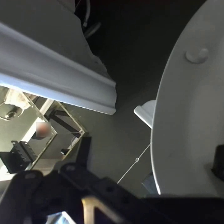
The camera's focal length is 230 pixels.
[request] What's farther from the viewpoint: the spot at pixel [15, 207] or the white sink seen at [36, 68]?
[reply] the white sink seen at [36, 68]
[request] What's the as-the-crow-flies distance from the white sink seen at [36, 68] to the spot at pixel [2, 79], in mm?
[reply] ~88 mm
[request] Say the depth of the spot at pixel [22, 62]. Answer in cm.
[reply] ~46.8 cm
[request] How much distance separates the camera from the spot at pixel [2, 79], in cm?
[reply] ~42.8 cm
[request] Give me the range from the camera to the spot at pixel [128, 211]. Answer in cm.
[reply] ~7.8 cm
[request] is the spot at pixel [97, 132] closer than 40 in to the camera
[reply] yes
